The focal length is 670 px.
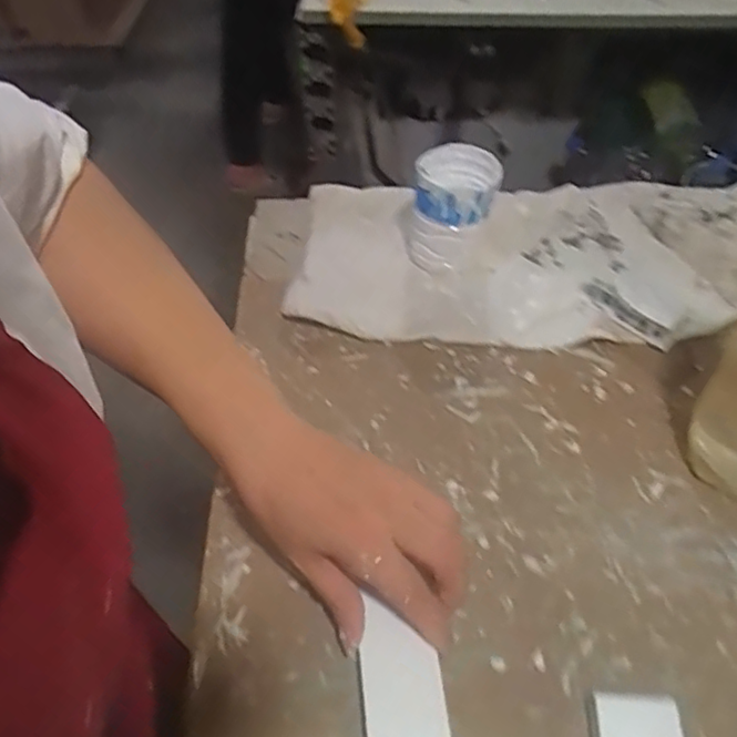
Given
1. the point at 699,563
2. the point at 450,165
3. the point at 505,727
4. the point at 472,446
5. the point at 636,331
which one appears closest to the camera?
the point at 505,727

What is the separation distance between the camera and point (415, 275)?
579 mm

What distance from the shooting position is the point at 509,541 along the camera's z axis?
40.5cm

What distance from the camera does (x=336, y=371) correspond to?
500 mm

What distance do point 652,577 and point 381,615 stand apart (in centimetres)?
16.1

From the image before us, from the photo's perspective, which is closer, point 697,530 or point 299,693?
point 299,693

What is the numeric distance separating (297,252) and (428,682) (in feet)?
1.24

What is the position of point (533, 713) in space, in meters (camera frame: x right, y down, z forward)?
(0.085, 0.177, 0.342)

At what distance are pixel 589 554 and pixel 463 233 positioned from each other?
0.876ft

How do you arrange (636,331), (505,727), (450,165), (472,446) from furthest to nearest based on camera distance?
(450,165)
(636,331)
(472,446)
(505,727)

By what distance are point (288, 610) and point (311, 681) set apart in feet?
0.13

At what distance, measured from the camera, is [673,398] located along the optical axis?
479 millimetres

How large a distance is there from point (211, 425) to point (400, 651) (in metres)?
0.15

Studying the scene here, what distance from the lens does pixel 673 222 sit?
616 millimetres

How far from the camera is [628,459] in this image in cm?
44.3

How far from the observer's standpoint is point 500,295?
54.3 centimetres

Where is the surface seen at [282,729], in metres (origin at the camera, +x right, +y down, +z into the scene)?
(-0.043, 0.181, 0.337)

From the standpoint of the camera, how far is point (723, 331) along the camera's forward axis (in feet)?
1.67

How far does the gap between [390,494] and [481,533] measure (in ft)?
0.29

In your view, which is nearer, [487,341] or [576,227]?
[487,341]

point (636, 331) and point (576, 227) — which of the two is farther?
point (576, 227)

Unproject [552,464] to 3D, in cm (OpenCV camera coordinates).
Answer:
(12.2, 6.4, 44.2)

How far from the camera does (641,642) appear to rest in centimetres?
36.5
